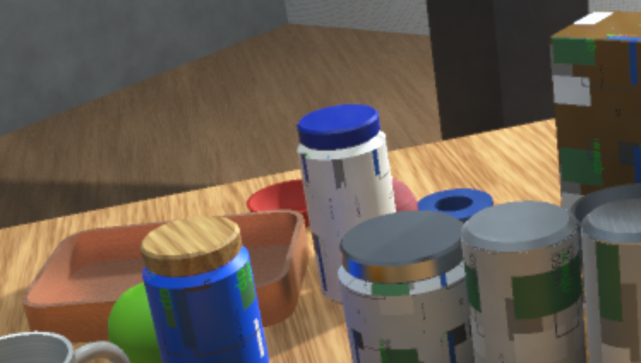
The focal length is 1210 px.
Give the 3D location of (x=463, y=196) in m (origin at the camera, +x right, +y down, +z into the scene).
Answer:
(0.119, 0.012, 1.019)

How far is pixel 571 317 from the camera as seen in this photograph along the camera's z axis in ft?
2.29

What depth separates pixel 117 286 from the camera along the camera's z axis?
39.04 inches

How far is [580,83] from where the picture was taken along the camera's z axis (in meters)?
0.78

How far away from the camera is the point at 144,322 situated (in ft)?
2.66

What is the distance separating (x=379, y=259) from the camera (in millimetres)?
720

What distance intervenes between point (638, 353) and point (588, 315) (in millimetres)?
34

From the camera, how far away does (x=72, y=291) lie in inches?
39.19

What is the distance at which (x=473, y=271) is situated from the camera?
2.288 feet

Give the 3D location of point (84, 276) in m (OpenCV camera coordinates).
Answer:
(-0.200, 0.080, 1.022)

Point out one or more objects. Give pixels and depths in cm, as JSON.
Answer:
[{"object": "can", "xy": [527, 312], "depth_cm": 68.8}, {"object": "jar", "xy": [341, 180], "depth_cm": 85.8}]

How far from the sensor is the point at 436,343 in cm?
72.8
